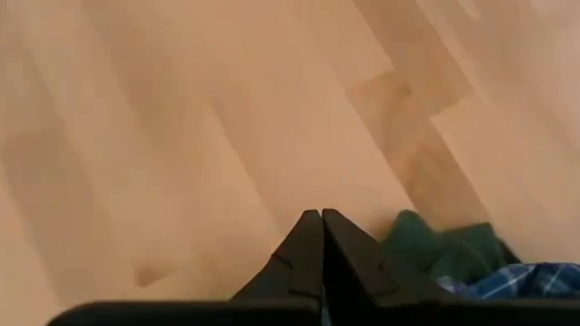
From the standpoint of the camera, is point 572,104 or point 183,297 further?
point 572,104

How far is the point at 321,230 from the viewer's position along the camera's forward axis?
0.287ft

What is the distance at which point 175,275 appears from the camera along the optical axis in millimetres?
229

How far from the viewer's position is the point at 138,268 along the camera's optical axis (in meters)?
0.227

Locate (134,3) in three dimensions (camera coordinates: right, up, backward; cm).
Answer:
(-11.8, 12.1, -26.8)

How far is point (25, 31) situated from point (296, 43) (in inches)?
7.79

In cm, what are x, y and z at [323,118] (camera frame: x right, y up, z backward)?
(2.5, 3.3, -26.5)

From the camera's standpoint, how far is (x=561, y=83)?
295mm

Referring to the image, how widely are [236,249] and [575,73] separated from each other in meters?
0.310

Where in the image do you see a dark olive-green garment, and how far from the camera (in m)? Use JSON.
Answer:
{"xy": [444, 249], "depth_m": 0.223}

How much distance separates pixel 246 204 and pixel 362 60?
143 mm

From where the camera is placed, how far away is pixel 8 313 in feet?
0.699

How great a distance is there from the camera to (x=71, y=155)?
0.239 metres

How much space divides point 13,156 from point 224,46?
0.165 m

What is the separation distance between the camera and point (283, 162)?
255mm

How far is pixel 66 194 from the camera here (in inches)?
9.17
